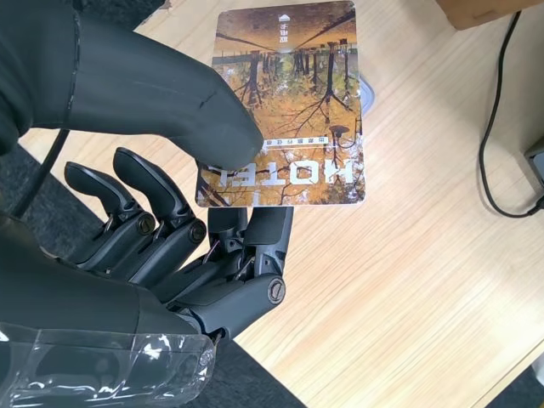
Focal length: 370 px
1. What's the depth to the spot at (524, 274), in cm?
Looks like 48.0 centimeters.
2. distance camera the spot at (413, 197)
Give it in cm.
Somewhere near 42.4 centimeters.
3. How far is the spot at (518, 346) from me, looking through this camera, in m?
Close to 0.498 meters.
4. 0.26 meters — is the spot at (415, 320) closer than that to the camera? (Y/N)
N
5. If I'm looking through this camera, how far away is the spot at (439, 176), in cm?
Approximately 42.7 centimeters.
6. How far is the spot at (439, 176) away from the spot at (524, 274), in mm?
Somewhere around 187 millimeters.
